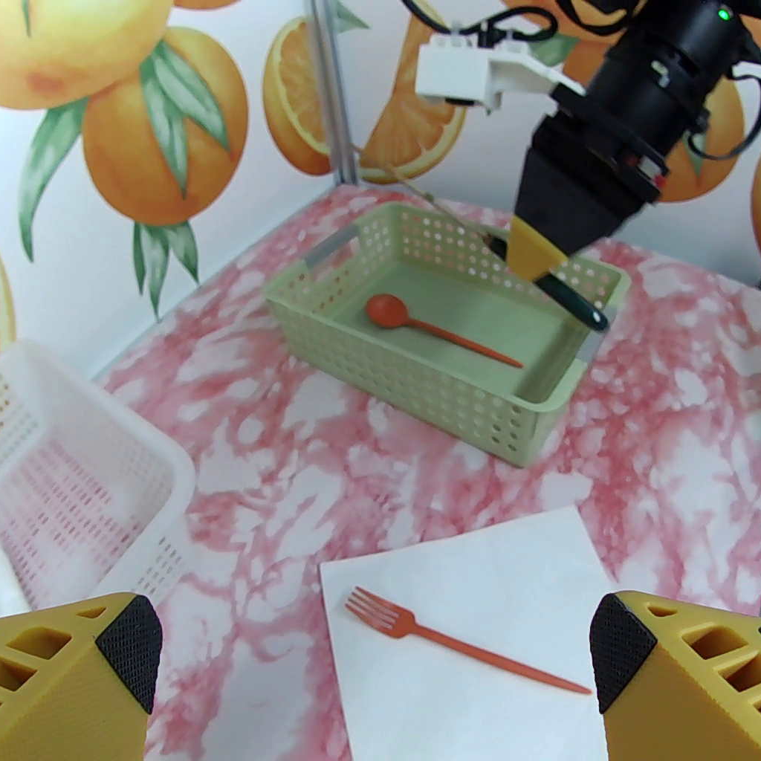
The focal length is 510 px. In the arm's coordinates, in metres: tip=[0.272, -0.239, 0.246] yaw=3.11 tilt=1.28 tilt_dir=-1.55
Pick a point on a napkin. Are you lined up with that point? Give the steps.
Napkin: pixel (519, 588)
Spot straight below the gripper: (411, 728)
Gap right in the picture ≈ 0.081 m
Gap up in the picture ≈ 0.092 m
Picture right, in the arm's axes = (cos(yaw), sin(yaw)) = (cos(3.11), sin(3.11)) = (-1.000, 0.032)
Picture up, in the arm's axes = (-sin(yaw), cos(yaw)) = (-0.032, -1.000)
Move = gap right × picture right + gap up × picture up = 0.081 × (-1.000, 0.032) + 0.092 × (-0.032, -1.000) = (-0.084, -0.089) m
New position = tip + move = (0.272, -0.239) + (-0.084, -0.089) = (0.188, -0.328) m
Length of the move = √((-0.084)² + (-0.089)²) = 0.122 m
Lined up (within 0.02 m)? 0.122 ≥ 0.02, so no
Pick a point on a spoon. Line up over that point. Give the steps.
Spoon: pixel (386, 310)
Spot straight below the gripper: (411, 728)
Gap right in the picture ≈ 0.006 m, after correcting for the viewing angle (in raw pixels, the point is left of the landing spot)
Gap up in the picture ≈ 0.390 m
Picture right, in the arm's axes = (cos(yaw), sin(yaw)) = (cos(3.11), sin(3.11)) = (-1.000, 0.032)
Picture up, in the arm's axes = (-sin(yaw), cos(yaw)) = (-0.032, -1.000)
Move = gap right × picture right + gap up × picture up = 0.006 × (-1.000, 0.032) + 0.390 × (-0.032, -1.000) = (-0.018, -0.390) m
New position = tip + move = (0.272, -0.239) + (-0.018, -0.390) = (0.254, -0.629) m
Length of the move = √((-0.018)² + (-0.390)²) = 0.390 m
Lined up before the move (within 0.02 m)? 0.390 ≥ 0.02, so no
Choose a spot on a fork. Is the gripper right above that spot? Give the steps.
Fork: pixel (386, 617)
Spot straight below the gripper: (411, 728)
Gap right in the picture ≈ -0.012 m
Gap up in the picture ≈ 0.082 m
Picture right, in the arm's axes = (cos(yaw), sin(yaw)) = (cos(3.11), sin(3.11)) = (-1.000, 0.032)
Picture up, in the arm's axes = (-sin(yaw), cos(yaw)) = (-0.032, -1.000)
Move = gap right × picture right + gap up × picture up = -0.012 × (-1.000, 0.032) + 0.082 × (-0.032, -1.000) = (0.009, -0.082) m
New position = tip + move = (0.272, -0.239) + (0.009, -0.082) = (0.281, -0.321) m
Length of the move = √(0.009² + (-0.082)²) = 0.082 m
Lined up (within 0.02 m)? 0.082 ≥ 0.02, so no
